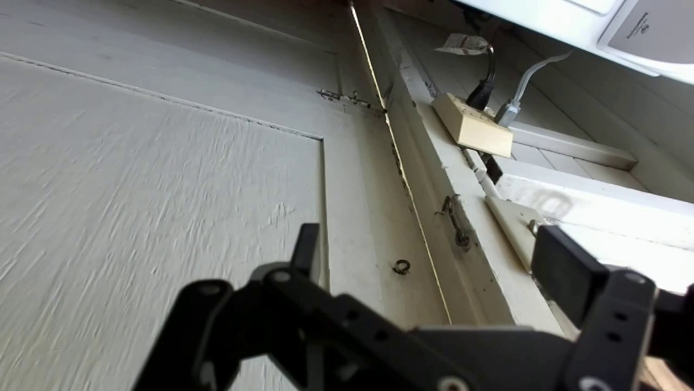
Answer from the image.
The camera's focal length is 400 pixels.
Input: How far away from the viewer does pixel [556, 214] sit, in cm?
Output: The depth is 51.4 centimetres.
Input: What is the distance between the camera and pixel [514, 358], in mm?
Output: Pixel [514, 358] sits about 87 millimetres away.
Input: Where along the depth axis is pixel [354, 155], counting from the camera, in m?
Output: Around 0.565 metres.
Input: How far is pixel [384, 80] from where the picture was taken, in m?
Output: I'd say 0.716 metres.
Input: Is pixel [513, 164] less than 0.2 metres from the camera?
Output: Nope.
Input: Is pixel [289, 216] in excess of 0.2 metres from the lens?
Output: Yep.
